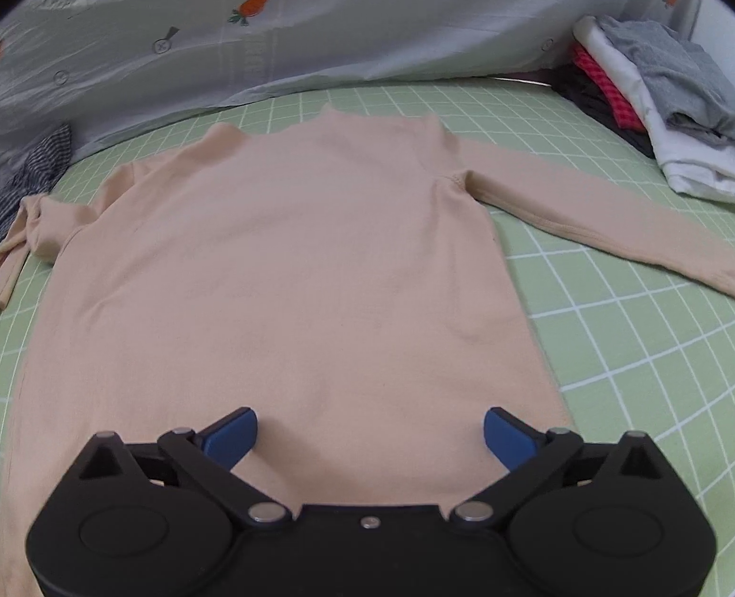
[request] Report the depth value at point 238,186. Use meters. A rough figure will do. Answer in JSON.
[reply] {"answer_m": 0.28}
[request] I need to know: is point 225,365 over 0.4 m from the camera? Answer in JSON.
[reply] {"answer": false}
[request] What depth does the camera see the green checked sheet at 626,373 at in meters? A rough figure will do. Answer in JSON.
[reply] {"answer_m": 0.16}
